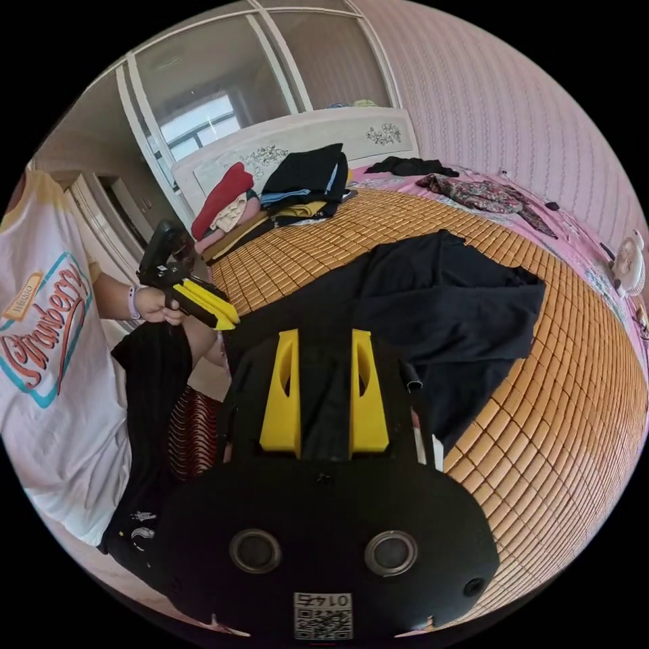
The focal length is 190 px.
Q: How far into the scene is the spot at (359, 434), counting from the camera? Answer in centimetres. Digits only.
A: 6.1
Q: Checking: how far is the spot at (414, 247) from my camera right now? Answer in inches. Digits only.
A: 14.2
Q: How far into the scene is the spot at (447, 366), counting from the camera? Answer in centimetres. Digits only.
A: 20.7
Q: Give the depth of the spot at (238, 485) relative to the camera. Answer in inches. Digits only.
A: 1.6
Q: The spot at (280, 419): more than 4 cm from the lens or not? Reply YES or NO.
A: YES
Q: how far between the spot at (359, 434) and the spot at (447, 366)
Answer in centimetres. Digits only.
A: 20.6
